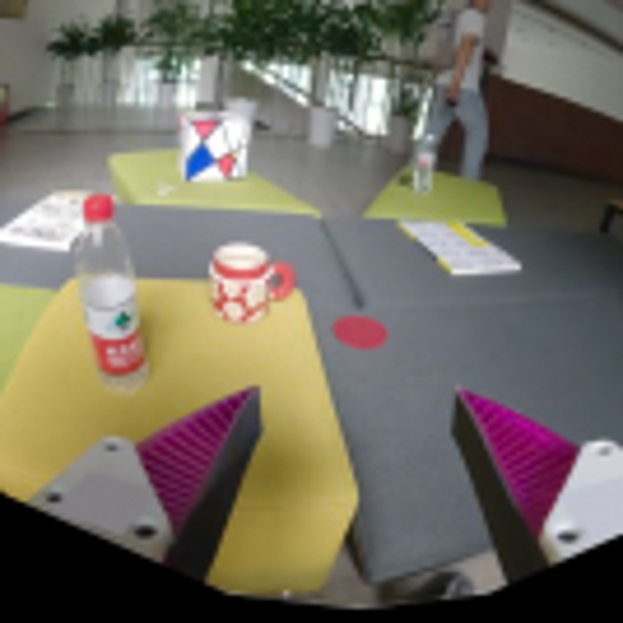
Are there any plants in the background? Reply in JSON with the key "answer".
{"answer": "yes"}
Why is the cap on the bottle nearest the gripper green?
The cap on that bottle is red, not green.
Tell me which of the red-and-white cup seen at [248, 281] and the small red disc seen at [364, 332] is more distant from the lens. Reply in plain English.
The small red disc is deeper.
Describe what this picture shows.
A gripper with two magenta-ribbed fingers faces grey and yellow surfaces holding a bottle, a patterned mug, a red disc and papers, with plants and a person walking in the background.
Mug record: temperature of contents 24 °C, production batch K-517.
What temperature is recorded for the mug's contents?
24 °C
